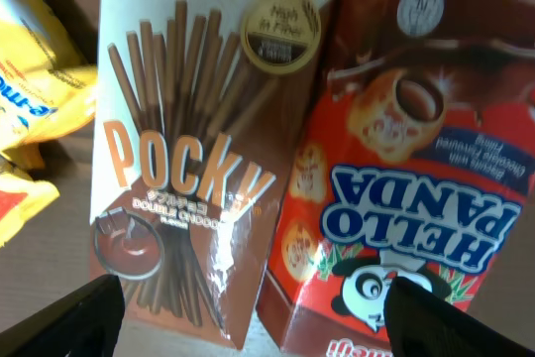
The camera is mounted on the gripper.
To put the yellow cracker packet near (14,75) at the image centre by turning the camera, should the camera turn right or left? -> left
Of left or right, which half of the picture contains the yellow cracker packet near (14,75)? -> left
